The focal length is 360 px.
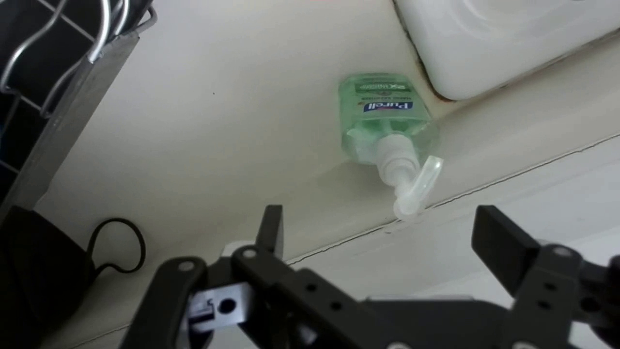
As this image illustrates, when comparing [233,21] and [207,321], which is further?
[233,21]

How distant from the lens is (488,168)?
30.1 centimetres

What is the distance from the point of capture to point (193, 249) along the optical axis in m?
0.436

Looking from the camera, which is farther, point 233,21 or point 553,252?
point 233,21

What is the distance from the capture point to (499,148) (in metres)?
0.300

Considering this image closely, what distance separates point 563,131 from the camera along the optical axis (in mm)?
282

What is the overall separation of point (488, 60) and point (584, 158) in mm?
111

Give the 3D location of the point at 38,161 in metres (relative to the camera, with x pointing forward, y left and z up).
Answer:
(0.268, 0.206, 0.012)

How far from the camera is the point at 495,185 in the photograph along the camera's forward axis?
0.296m

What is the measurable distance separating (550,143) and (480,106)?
2.83 inches

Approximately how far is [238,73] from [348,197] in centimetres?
16.0

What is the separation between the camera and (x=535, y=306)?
84 mm

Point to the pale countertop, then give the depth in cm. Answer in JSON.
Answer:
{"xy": [242, 120], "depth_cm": 36.2}

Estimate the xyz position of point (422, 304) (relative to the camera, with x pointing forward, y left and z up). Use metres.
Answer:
(0.094, -0.029, -0.034)

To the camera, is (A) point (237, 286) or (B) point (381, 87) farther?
(B) point (381, 87)

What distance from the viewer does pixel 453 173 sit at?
31.3cm

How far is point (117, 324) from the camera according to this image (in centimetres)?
42.9

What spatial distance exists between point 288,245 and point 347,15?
0.733 feet
